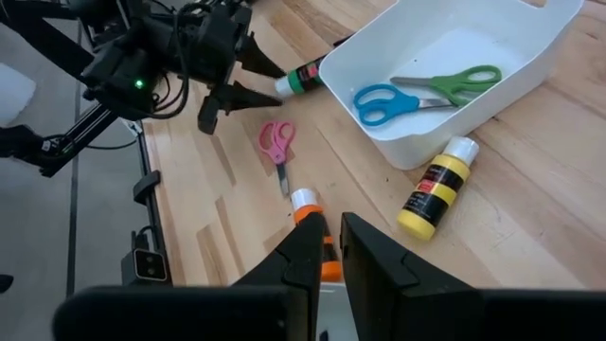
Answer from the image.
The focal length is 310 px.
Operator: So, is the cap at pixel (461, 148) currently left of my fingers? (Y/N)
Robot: N
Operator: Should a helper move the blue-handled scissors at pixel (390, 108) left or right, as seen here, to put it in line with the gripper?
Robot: left
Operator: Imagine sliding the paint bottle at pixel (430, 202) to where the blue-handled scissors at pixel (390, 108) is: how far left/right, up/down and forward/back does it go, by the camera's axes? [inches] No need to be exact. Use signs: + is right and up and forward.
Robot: [+0, +4, +3]
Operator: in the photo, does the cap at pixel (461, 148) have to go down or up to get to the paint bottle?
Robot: down
